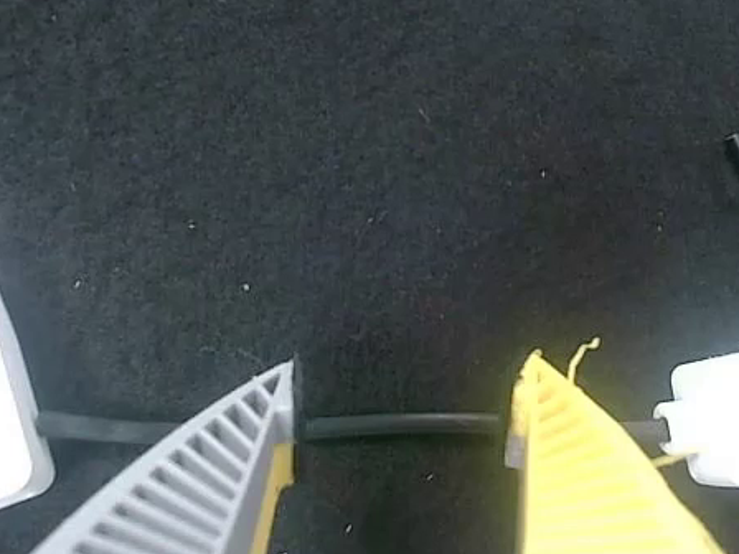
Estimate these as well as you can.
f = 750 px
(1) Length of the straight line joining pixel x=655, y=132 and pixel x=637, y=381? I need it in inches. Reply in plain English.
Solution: The distance separating pixel x=655, y=132 and pixel x=637, y=381 is roughly 2.8 inches.
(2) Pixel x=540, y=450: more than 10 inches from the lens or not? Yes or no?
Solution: no
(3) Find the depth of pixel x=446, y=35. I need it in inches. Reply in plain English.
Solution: The depth of pixel x=446, y=35 is 8.0 inches.
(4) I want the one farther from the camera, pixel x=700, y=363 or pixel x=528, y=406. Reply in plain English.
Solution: In this photo, of pixel x=700, y=363 and pixel x=528, y=406, the more distant one is pixel x=700, y=363.
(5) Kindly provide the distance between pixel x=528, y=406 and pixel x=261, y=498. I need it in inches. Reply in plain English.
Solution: A straight line from pixel x=528, y=406 to pixel x=261, y=498 would be 1.9 inches long.
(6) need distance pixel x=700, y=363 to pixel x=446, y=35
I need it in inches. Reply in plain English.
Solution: The estimated distance from pixel x=446, y=35 to pixel x=700, y=363 is 4.2 inches.
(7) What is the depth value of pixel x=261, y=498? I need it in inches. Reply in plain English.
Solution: The range from the camera to pixel x=261, y=498 is 4.3 inches.
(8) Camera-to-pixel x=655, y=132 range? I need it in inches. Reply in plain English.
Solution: The camera depth at pixel x=655, y=132 is 8.1 inches.
